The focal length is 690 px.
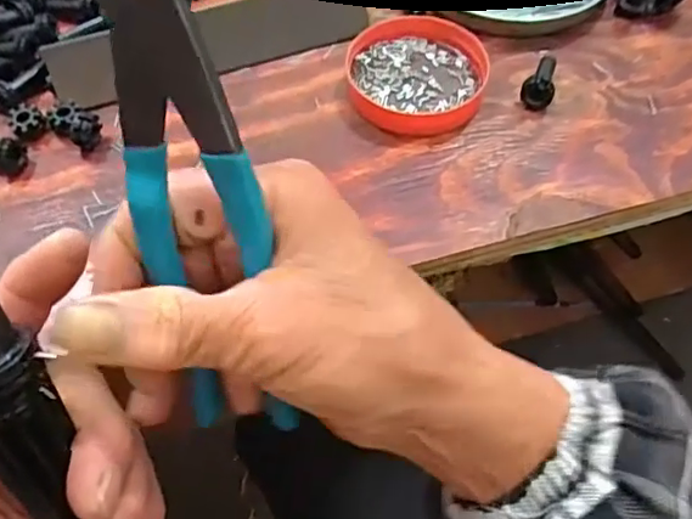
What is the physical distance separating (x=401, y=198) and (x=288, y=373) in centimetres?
19.5

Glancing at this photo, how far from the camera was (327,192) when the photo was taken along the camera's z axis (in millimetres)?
207

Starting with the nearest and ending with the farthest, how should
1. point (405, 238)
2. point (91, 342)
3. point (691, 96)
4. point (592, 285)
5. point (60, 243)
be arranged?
point (91, 342), point (60, 243), point (405, 238), point (691, 96), point (592, 285)

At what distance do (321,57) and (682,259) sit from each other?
1.045m

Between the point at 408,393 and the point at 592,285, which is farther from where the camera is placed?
the point at 592,285

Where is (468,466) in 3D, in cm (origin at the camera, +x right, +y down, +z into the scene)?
(3.8, 6.3, 21.0)

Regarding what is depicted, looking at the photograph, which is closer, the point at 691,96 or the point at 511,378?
the point at 511,378

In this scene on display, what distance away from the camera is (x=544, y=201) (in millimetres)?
360

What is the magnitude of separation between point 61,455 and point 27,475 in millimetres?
10

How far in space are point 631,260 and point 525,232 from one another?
103.0 centimetres

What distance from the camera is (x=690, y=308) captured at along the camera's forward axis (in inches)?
48.85

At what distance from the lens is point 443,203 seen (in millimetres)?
360

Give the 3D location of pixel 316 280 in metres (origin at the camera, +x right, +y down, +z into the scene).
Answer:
(-0.008, 0.006, 0.190)

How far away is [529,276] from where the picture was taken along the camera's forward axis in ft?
4.212

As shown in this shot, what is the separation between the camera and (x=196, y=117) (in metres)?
0.177

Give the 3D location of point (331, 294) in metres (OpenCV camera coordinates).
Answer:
(-0.004, 0.010, 0.189)

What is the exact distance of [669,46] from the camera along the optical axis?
43.2 centimetres

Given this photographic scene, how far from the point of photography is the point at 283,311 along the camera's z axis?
18.4 centimetres

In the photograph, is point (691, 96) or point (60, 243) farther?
point (691, 96)

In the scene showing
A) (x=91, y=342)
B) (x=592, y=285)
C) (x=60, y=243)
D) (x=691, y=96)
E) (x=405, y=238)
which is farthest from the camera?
(x=592, y=285)

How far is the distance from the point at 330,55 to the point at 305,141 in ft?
0.238

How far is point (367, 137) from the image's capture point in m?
0.387

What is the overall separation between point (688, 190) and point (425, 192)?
143 mm
